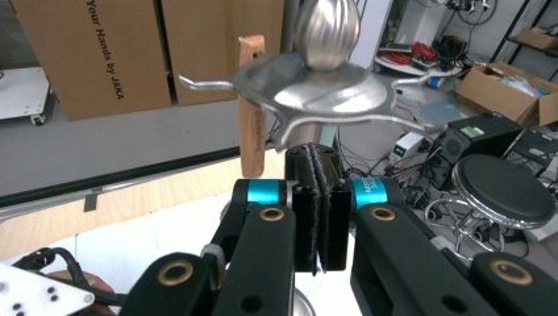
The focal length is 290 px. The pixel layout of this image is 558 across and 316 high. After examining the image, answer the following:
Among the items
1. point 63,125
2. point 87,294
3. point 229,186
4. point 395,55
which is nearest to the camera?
point 87,294

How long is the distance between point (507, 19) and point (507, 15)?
31 mm

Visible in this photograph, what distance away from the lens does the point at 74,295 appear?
0.821ft

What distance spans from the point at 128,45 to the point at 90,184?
79.0cm

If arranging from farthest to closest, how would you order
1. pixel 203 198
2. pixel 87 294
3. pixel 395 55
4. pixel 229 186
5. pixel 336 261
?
pixel 395 55
pixel 229 186
pixel 203 198
pixel 87 294
pixel 336 261

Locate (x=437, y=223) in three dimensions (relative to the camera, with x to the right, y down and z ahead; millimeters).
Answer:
(724, 296, 1294)

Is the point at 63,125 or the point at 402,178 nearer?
the point at 402,178

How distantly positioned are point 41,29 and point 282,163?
1.50 meters

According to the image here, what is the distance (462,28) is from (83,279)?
11.085 feet

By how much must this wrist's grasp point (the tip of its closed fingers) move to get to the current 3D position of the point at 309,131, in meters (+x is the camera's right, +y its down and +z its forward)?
(0.009, -0.024, 0.049)

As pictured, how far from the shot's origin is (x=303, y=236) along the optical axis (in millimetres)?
85

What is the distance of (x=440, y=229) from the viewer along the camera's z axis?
128.5 centimetres

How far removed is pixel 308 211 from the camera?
0.08m

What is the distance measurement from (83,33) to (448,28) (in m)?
3.04

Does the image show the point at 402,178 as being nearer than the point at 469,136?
No

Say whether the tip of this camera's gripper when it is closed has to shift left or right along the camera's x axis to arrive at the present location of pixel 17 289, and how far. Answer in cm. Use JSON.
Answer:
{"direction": "left", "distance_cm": 22.5}

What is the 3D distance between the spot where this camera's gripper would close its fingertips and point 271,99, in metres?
0.04

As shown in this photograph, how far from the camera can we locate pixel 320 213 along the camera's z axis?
86 mm

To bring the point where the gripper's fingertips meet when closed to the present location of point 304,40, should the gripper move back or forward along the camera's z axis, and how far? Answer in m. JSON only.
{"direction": "forward", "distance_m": 0.021}

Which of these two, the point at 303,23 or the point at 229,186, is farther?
the point at 229,186

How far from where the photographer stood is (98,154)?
1515 millimetres

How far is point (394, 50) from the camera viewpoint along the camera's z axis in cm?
244.0

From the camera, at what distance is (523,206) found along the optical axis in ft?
3.01

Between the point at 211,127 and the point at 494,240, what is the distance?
1.56m

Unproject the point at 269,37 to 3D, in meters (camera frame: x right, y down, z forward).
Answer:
(-0.063, -0.792, 1.871)

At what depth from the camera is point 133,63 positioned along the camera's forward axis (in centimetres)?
164.7

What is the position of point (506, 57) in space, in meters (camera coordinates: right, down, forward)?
(2.017, -0.895, 2.513)
